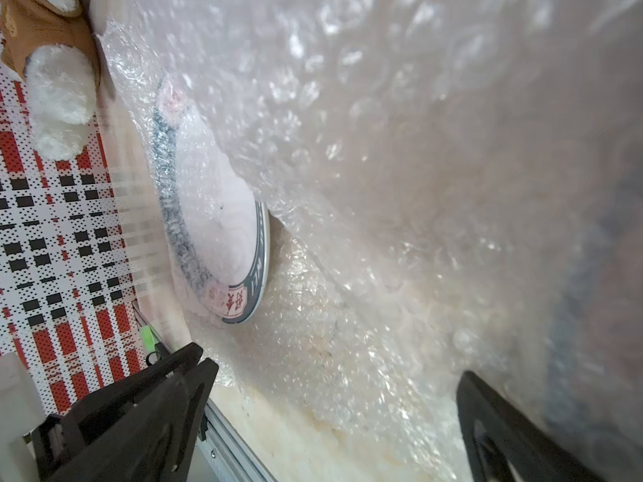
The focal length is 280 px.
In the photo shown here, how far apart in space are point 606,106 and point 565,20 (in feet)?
0.069

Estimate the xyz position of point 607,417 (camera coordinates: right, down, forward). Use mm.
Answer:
(79, 46, 79)

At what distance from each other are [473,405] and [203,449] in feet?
1.550

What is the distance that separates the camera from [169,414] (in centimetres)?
8.7

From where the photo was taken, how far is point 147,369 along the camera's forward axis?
210 millimetres

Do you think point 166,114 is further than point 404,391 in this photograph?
Yes

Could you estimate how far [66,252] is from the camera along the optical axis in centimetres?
58.1

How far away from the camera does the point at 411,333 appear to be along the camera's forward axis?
0.388 ft

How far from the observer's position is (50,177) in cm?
55.1

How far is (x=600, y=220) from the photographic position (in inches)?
2.83

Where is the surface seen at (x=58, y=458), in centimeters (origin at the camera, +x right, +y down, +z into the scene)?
(-16.5, 12.7, 16.9)

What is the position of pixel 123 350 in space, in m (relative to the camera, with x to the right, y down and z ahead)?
(-0.497, 0.257, 0.681)

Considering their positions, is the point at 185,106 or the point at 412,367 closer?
the point at 412,367

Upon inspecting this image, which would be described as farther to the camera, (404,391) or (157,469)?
(404,391)

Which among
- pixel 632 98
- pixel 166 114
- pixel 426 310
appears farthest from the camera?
pixel 166 114

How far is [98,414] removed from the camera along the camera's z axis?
0.187 meters

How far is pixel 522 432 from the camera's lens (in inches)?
2.86

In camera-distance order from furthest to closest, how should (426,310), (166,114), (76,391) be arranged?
(76,391), (166,114), (426,310)

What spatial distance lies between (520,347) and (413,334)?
0.037 metres

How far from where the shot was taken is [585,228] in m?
0.074

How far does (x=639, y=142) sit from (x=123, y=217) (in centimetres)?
66.0

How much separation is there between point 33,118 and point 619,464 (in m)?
0.633
